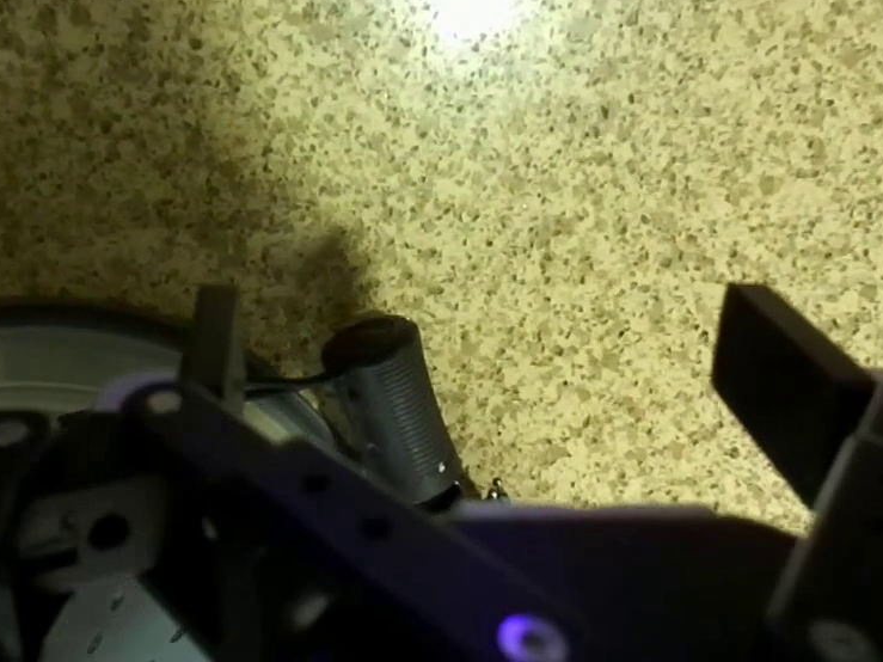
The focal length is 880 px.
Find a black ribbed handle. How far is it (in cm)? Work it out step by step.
Position in the image: (388, 400)
Edges: (351, 425), (435, 399)
Size in the image = √((435 − 351)² + (425 − 399)²) = 88 px
True size ≈ 3.0 cm
Depth = focal length × true size ÷ size in the image = 880 × 3.0 ÷ 88 = 30.0 cm
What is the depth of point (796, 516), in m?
0.36
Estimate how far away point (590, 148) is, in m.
0.32
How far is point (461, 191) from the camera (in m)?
0.32
